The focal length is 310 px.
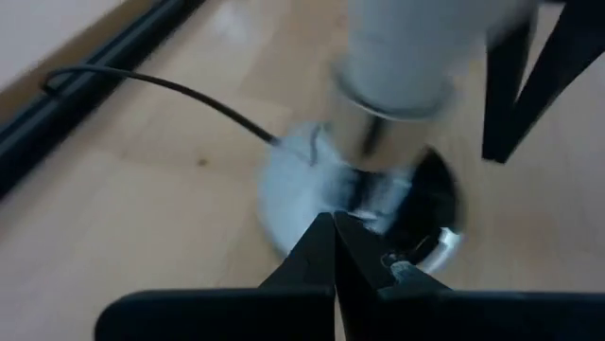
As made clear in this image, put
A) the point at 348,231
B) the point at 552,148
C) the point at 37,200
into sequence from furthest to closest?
the point at 552,148
the point at 37,200
the point at 348,231

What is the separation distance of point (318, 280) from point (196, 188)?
0.126m

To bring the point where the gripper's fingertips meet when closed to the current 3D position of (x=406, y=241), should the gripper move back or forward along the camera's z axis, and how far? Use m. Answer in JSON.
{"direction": "forward", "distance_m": 0.042}

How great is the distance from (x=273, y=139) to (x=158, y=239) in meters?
0.083

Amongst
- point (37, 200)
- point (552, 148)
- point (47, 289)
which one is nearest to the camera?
point (47, 289)

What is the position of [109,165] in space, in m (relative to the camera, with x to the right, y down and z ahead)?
(-0.114, -0.005, 0.178)

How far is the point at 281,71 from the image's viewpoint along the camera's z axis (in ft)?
0.762

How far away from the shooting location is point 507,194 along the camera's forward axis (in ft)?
0.557

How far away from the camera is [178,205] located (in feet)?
0.535

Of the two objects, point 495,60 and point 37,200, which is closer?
point 495,60

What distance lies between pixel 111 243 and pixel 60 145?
83 millimetres

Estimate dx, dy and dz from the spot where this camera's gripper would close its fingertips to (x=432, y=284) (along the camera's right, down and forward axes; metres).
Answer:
(0.015, 0.003, -0.050)

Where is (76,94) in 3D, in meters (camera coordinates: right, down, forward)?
(-0.147, -0.051, 0.195)

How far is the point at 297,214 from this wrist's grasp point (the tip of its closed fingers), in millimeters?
46

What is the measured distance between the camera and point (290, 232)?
150 mm

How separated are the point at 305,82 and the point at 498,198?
0.476 feet

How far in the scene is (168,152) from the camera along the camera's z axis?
0.604 feet

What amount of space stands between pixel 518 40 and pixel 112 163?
216 mm

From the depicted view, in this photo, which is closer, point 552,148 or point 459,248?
point 459,248

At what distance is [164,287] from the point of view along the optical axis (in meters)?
0.138

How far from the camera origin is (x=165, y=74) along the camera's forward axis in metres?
0.228

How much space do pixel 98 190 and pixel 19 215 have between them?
0.038 m

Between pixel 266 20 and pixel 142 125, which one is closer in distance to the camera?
pixel 142 125

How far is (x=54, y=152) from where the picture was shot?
0.182m

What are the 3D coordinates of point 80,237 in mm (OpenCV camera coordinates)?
(-112, 32, 151)

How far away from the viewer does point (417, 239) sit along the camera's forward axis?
0.500ft

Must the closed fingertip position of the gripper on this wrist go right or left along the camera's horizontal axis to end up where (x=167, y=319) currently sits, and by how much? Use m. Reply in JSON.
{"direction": "left", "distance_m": 0.026}
